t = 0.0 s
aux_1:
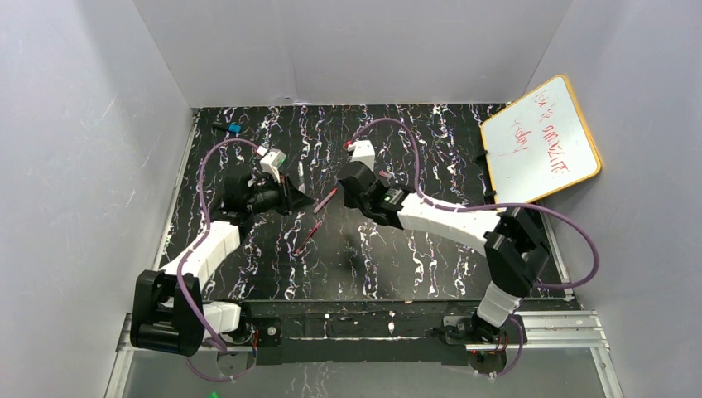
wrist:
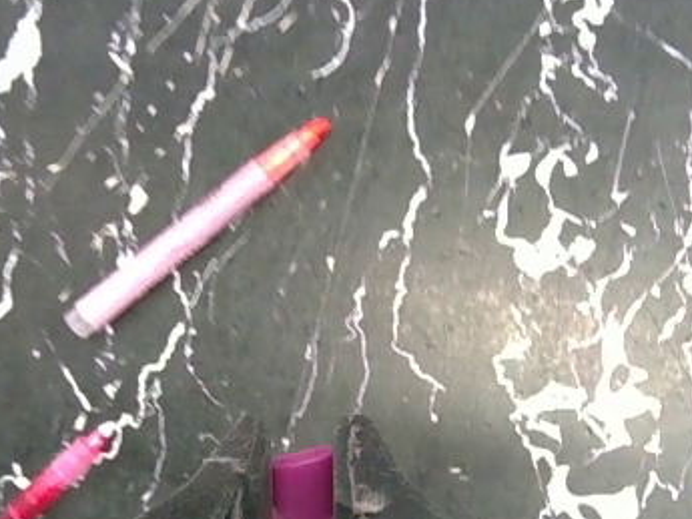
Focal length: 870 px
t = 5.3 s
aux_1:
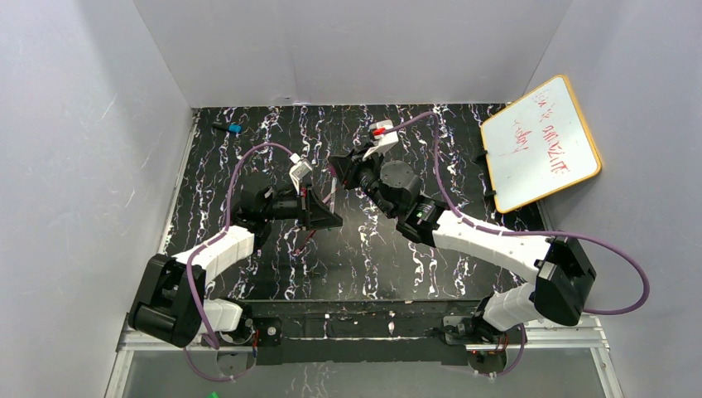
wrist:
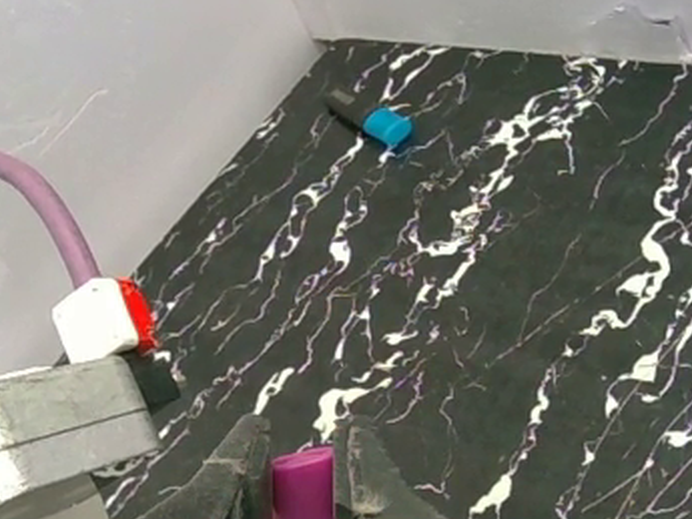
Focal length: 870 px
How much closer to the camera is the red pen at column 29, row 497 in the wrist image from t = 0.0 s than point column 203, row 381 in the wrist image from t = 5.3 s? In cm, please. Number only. 33.0
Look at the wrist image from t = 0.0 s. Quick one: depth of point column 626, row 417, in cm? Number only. 26.3
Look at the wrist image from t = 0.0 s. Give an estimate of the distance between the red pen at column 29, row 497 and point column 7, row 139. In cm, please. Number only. 12.3
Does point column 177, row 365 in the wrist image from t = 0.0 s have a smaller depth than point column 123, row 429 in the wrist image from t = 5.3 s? No
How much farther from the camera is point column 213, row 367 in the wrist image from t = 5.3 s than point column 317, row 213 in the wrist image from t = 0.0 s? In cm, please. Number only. 32.3
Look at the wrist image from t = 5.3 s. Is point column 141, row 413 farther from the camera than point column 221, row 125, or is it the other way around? point column 221, row 125
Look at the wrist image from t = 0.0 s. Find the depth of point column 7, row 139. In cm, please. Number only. 30.5
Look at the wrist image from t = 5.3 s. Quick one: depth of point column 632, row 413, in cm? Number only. 46.1
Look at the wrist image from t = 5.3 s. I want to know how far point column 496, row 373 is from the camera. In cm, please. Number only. 51.3
